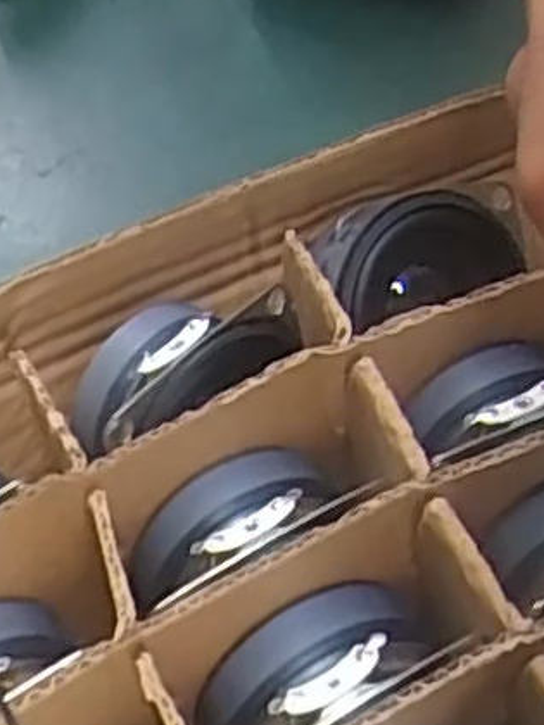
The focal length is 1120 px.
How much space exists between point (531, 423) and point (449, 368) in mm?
23

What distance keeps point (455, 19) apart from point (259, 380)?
0.558ft

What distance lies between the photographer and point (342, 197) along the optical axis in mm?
259

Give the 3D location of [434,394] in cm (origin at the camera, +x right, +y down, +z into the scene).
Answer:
(3.2, 0.6, 22.3)

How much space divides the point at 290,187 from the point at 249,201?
0.011 m

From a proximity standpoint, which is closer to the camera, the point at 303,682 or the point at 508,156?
the point at 303,682

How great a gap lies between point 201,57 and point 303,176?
96 mm

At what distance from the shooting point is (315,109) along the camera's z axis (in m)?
0.315

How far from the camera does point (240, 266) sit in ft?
0.840

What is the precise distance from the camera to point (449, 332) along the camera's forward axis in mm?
219

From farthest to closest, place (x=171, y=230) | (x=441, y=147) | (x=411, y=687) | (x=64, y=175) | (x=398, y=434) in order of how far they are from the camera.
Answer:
1. (x=64, y=175)
2. (x=441, y=147)
3. (x=171, y=230)
4. (x=398, y=434)
5. (x=411, y=687)

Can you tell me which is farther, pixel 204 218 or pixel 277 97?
pixel 277 97

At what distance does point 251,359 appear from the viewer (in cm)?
22.2

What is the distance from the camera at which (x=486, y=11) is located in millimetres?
328

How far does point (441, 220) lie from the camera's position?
23.8cm

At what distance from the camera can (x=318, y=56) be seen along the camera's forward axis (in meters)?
0.327

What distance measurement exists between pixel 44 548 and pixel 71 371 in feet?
0.171

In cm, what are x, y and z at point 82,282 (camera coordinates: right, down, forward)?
(-4.0, -1.7, 23.3)

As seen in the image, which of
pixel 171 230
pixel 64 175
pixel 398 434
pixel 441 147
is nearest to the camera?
pixel 398 434

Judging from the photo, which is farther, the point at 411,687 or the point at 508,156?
the point at 508,156

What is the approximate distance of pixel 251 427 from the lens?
213 millimetres

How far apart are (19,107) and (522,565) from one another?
190 mm

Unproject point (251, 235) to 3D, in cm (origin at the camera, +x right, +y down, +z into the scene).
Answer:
(-0.5, -2.9, 25.1)
